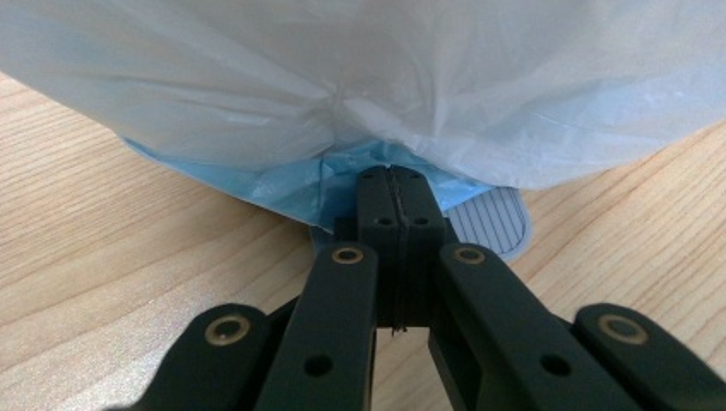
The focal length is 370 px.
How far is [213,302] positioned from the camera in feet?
0.374

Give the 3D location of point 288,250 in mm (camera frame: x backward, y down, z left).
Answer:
(-124, 15, 24)

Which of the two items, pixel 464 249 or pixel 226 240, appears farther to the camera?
pixel 226 240

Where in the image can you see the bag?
[360, 77]

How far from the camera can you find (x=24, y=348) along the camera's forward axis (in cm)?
10.4

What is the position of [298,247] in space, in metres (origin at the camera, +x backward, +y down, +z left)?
(-0.125, 0.014, 0.021)

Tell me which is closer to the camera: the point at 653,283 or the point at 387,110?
the point at 387,110

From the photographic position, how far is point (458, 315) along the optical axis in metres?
0.066

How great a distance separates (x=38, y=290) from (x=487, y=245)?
0.139 meters

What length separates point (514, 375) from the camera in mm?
48

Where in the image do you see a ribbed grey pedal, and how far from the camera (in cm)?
(495, 225), 12.1 cm

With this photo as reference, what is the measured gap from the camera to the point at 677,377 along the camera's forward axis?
49 millimetres

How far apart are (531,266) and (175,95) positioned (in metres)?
0.116

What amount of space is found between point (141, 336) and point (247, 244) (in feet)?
0.131

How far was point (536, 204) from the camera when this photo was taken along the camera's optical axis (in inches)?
5.38

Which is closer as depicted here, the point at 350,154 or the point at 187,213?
the point at 350,154

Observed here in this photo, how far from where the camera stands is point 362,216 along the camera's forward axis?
85 millimetres

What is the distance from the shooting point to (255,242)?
125 millimetres

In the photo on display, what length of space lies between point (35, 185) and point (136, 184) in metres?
0.034
